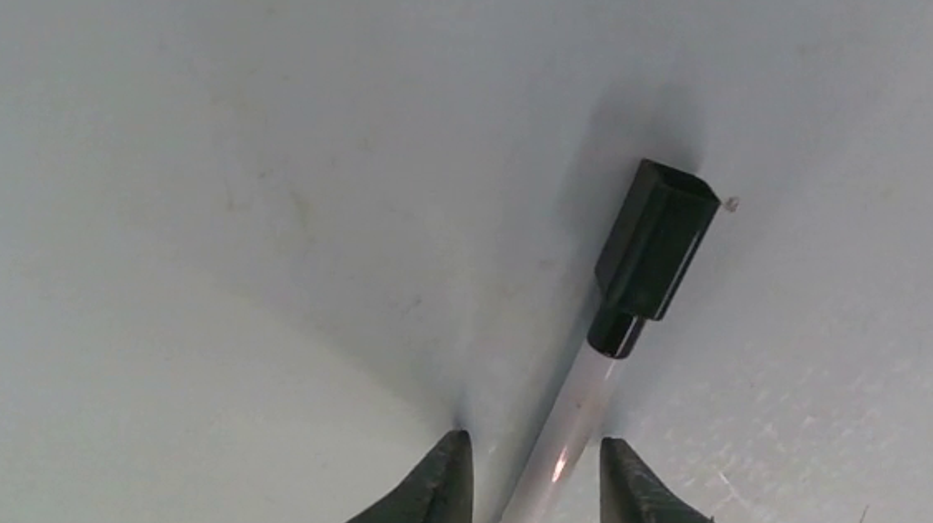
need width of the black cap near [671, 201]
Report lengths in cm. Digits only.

1.3

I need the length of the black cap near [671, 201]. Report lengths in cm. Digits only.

2.5

